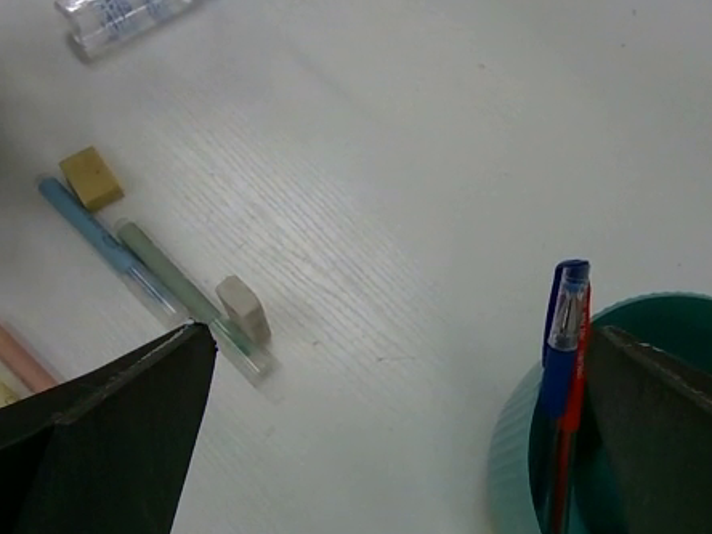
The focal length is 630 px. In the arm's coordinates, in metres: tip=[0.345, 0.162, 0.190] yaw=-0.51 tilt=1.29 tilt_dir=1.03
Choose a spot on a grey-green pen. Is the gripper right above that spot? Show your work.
Grey-green pen: pixel (249, 358)
Going straight down, the gripper lands at: (357, 448)
Gap right in the picture ≈ -0.058 m
Gap up in the picture ≈ 0.044 m
Picture right, in the arm's axes = (cos(yaw), sin(yaw)) = (cos(-0.51), sin(-0.51)) = (0.873, -0.488)
Picture up, in the arm's axes = (-sin(yaw), cos(yaw)) = (0.488, 0.873)
Move = gap right × picture right + gap up × picture up = -0.058 × (0.873, -0.488) + 0.044 × (0.488, 0.873) = (-0.029, 0.067) m
New position = tip + move = (0.345, 0.162) + (-0.029, 0.067) = (0.316, 0.229) m
Length of the move = √((-0.029)² + 0.067²) = 0.073 m
Lined up (within 0.02 m)? 0.073 ≥ 0.02, so no
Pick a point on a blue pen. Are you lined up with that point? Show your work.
Blue pen: pixel (141, 284)
Going straight down, the gripper lands at: (357, 448)
Gap right in the picture ≈ -0.119 m
Gap up in the picture ≈ 0.082 m
Picture right, in the arm's axes = (cos(yaw), sin(yaw)) = (cos(-0.51), sin(-0.51)) = (0.873, -0.488)
Picture up, in the arm's axes = (-sin(yaw), cos(yaw)) = (0.488, 0.873)
Move = gap right × picture right + gap up × picture up = -0.119 × (0.873, -0.488) + 0.082 × (0.488, 0.873) = (-0.064, 0.130) m
New position = tip + move = (0.345, 0.162) + (-0.064, 0.130) = (0.281, 0.292) m
Length of the move = √((-0.064)² + 0.130²) = 0.145 m
Lined up (within 0.02 m)? 0.145 ≥ 0.02, so no
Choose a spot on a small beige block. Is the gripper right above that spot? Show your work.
Small beige block: pixel (92, 182)
Going straight down, the gripper lands at: (357, 448)
Gap right in the picture ≈ -0.154 m
Gap up in the picture ≈ 0.140 m
Picture right, in the arm's axes = (cos(yaw), sin(yaw)) = (cos(-0.51), sin(-0.51)) = (0.873, -0.488)
Picture up, in the arm's axes = (-sin(yaw), cos(yaw)) = (0.488, 0.873)
Move = gap right × picture right + gap up × picture up = -0.154 × (0.873, -0.488) + 0.140 × (0.488, 0.873) = (-0.066, 0.197) m
New position = tip + move = (0.345, 0.162) + (-0.066, 0.197) = (0.279, 0.359) m
Length of the move = √((-0.066)² + 0.197²) = 0.208 m
Lined up (within 0.02 m)? 0.208 ≥ 0.02, so no
